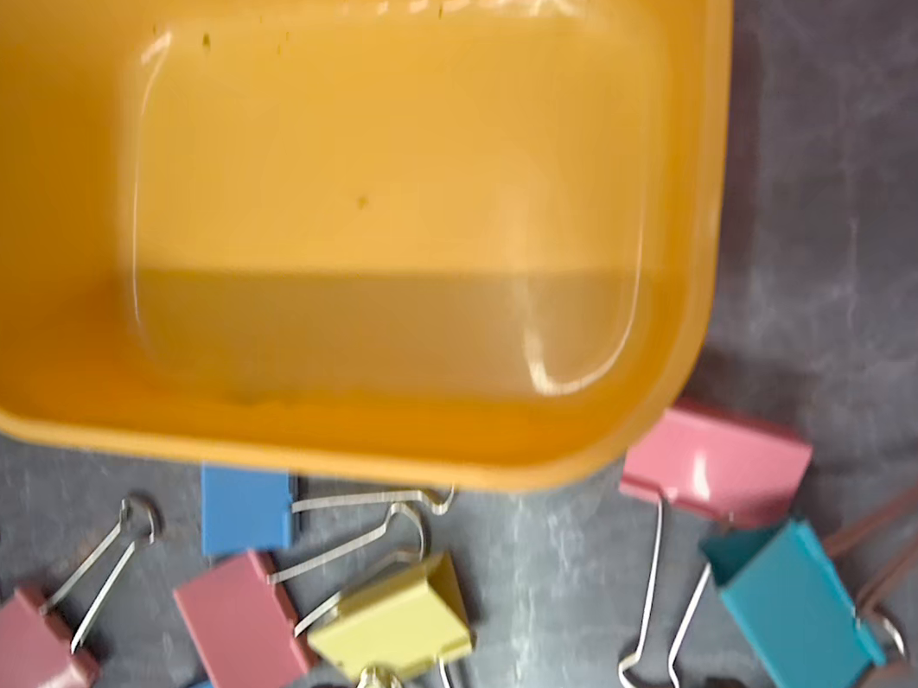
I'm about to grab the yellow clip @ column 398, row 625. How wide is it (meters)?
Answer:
0.04 meters
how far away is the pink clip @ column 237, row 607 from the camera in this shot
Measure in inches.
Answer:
9 inches
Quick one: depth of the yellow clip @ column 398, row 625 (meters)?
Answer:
0.21 meters
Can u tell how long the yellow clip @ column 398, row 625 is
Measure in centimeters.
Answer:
6 centimeters
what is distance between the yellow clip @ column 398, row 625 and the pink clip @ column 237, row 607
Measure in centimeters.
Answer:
7 centimeters
